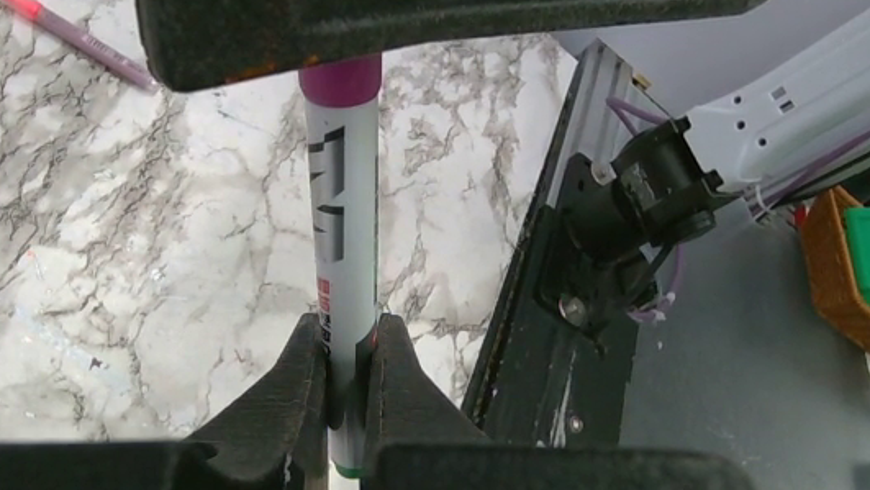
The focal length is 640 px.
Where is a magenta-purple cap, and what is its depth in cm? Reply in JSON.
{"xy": [346, 84], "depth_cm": 8.1}
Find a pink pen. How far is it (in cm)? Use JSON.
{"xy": [27, 7], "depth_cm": 39.3}
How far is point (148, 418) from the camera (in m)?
0.336
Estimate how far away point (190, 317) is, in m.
0.372
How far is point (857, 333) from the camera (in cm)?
76.4
